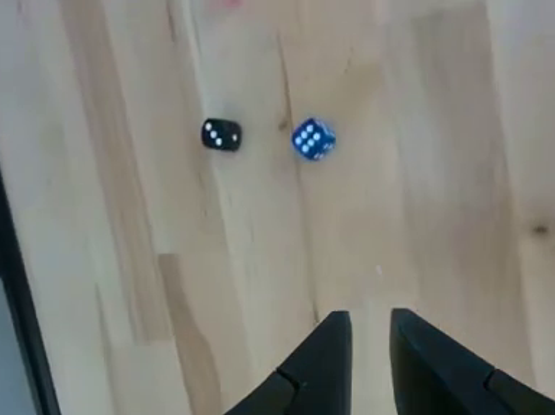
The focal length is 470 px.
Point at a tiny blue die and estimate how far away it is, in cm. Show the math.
Pixel: (314, 137)
Endpoints: (299, 153), (327, 126)
Size in the image = √((327 - 299)² + (153 - 126)²) = 39 px
Real size ≈ 1.7 cm
Distance = focal length × real size / size in the image = 470 × 1.7 / 39 = 20.5 cm
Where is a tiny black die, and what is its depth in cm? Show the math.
Pixel: (222, 131)
Endpoints: (201, 132), (241, 137)
Size in the image = √((241 - 201)² + (137 - 132)²) = 40 px
Real size ≈ 1.8 cm
Distance = focal length × real size / size in the image = 470 × 1.8 / 40 = 21.1 cm
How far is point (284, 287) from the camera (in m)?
0.229
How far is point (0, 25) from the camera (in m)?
0.256
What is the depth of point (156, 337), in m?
0.258
